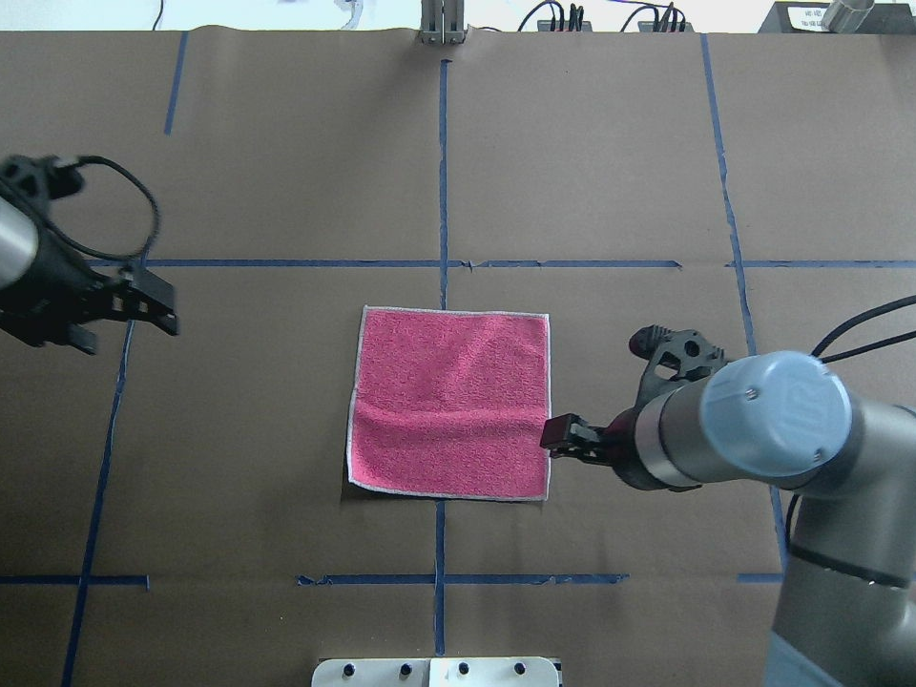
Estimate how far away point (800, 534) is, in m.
0.47
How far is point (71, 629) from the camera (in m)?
0.73
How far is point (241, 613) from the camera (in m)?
0.74
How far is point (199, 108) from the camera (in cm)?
97.6
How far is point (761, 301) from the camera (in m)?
0.88
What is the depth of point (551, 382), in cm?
83.8
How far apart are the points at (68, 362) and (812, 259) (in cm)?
98.6
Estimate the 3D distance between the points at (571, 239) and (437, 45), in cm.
38.3
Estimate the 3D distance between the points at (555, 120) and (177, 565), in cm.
77.5
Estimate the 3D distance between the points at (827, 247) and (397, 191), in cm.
59.4
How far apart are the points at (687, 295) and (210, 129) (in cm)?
71.3
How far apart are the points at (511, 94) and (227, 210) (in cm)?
44.7
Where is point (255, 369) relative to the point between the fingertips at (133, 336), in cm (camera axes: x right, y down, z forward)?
7.8, 4.1, 15.8
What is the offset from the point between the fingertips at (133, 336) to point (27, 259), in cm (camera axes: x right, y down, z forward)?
0.5, -5.7, -17.6
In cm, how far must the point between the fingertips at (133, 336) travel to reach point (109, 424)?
19.1
